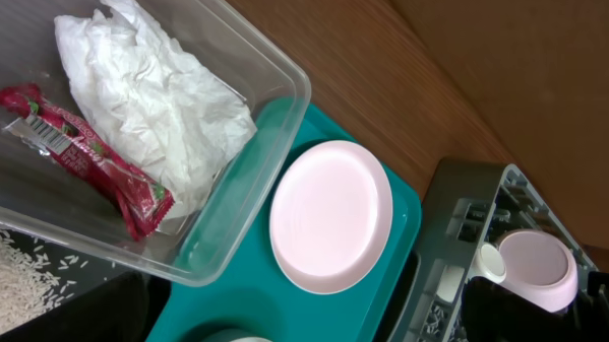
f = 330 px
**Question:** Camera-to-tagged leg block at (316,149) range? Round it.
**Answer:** Tagged leg block not found.

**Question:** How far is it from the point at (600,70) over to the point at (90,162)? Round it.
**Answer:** 0.56 meters.

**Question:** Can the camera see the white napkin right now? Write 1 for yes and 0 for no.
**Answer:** 1

